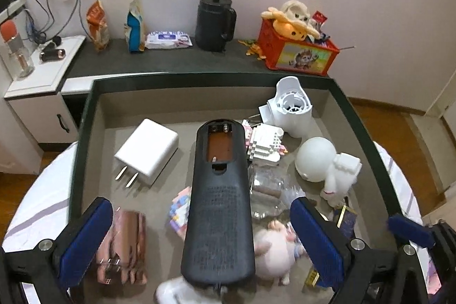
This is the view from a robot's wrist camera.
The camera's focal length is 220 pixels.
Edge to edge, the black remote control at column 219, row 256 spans 42 mm.
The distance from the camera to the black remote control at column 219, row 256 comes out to 116 mm.
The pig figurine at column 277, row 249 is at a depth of 124 mm.
